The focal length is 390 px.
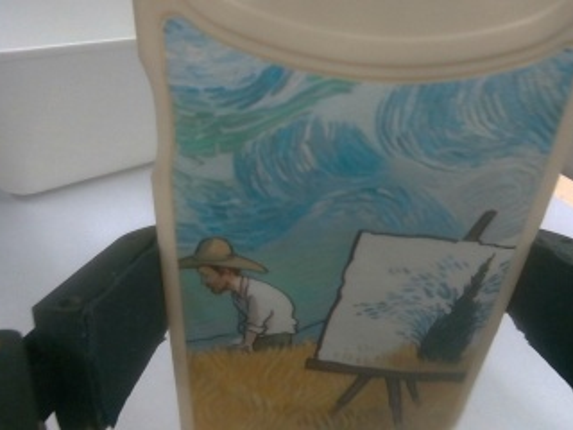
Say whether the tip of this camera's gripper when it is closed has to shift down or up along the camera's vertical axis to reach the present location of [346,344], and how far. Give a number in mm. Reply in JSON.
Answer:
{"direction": "down", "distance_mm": 20}

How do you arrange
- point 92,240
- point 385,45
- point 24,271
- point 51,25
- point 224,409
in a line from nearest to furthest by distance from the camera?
point 385,45, point 224,409, point 24,271, point 92,240, point 51,25

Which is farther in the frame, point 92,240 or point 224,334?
point 92,240

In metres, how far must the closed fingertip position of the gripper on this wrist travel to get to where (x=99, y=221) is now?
0.189

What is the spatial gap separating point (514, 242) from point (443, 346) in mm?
25

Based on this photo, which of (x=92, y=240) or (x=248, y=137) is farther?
(x=92, y=240)

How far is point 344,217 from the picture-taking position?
2.73 inches

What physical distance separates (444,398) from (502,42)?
0.240 ft

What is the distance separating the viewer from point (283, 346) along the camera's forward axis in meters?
0.079

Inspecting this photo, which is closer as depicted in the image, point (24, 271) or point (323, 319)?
point (323, 319)

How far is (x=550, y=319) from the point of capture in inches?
2.86

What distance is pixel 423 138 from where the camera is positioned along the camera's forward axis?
0.064 metres

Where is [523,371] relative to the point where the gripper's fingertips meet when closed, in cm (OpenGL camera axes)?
(11.7, -8.1, -9.7)

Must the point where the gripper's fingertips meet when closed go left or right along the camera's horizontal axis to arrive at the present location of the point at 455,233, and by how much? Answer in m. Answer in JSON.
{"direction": "right", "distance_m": 0.017}

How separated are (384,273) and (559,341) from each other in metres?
0.037

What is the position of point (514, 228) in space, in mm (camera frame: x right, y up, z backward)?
(43, -3, -72)

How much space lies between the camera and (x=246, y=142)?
0.066 metres

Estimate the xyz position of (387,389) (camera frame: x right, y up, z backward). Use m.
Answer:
(0.022, -0.038, -0.082)

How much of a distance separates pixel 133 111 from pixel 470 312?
0.782 ft

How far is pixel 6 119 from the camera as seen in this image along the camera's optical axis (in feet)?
0.697

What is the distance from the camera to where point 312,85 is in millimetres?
63

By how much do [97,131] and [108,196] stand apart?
0.043 meters

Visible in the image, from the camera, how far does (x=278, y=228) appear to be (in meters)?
0.070

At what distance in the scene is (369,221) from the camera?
2.73 inches

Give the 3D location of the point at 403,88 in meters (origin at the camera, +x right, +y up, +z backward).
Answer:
(0.019, 0.021, -0.063)

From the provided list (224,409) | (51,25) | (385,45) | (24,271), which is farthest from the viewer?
(51,25)

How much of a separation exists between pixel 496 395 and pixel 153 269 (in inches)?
7.87
